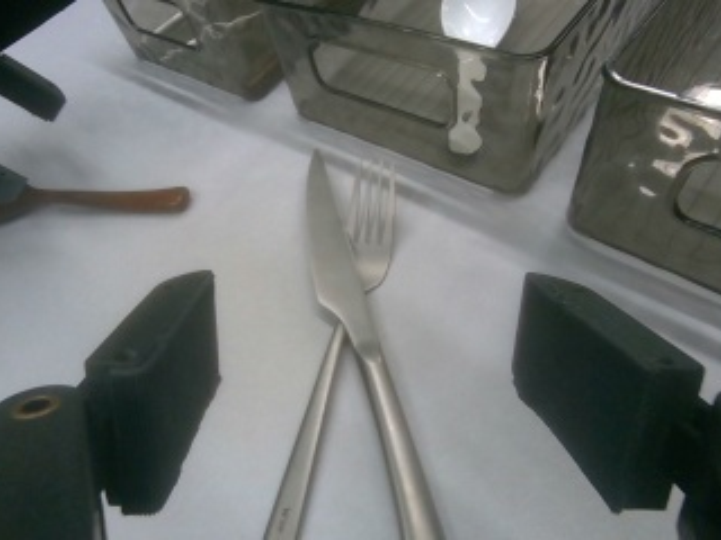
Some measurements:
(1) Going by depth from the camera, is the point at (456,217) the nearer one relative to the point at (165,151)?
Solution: Yes
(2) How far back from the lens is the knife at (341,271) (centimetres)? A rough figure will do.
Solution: 23 centimetres
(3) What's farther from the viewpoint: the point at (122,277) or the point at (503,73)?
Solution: The point at (122,277)
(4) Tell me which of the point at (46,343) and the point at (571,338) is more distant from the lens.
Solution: The point at (46,343)
